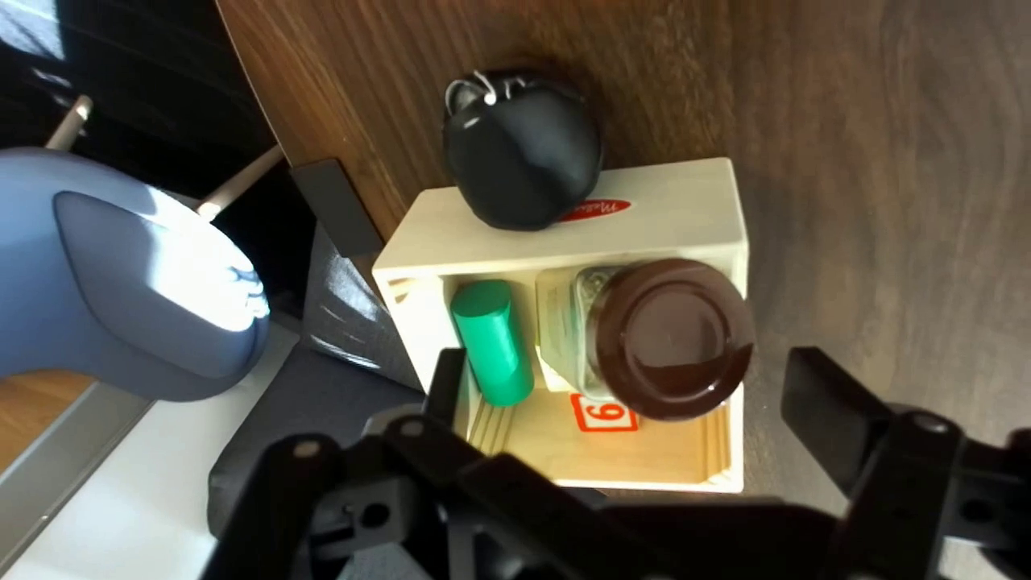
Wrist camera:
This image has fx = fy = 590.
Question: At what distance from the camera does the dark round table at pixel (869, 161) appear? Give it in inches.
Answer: Roughly 8.8 inches.

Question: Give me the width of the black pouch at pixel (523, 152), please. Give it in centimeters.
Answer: 5.4 centimeters, roughly.

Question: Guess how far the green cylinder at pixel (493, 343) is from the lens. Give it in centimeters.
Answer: About 27.6 centimeters.

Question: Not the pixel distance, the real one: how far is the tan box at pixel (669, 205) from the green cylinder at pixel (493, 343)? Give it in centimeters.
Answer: My estimate is 10.8 centimeters.

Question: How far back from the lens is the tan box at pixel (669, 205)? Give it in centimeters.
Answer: 21.0 centimeters.

